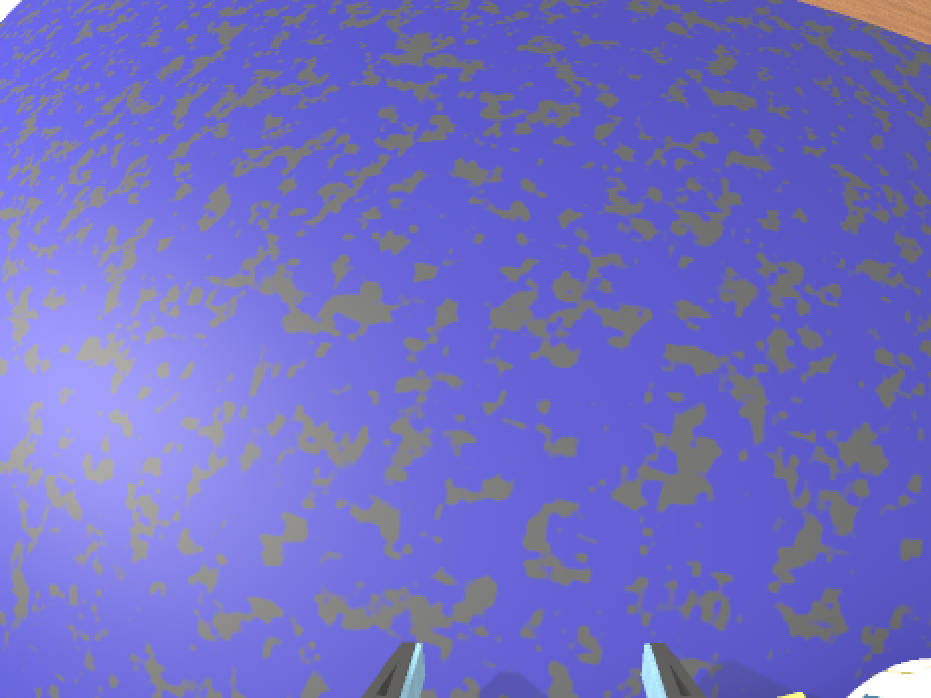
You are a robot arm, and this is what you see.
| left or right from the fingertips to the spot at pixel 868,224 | Right |
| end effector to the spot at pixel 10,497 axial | 3.4 cm |
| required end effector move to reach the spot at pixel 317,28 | Left: 10.5 cm, up: 21.2 cm, forward: 15.2 cm |
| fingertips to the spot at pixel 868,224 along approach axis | 8.3 cm |
